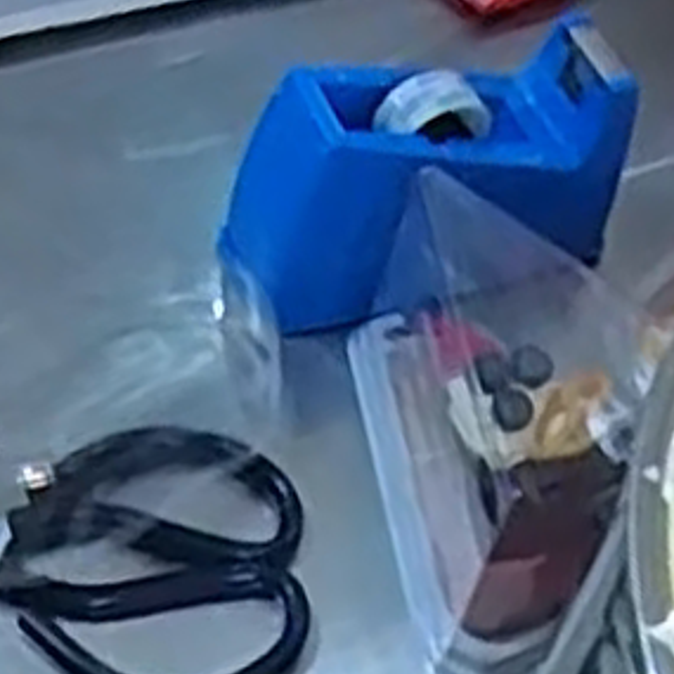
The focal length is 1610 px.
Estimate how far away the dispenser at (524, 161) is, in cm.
59.3
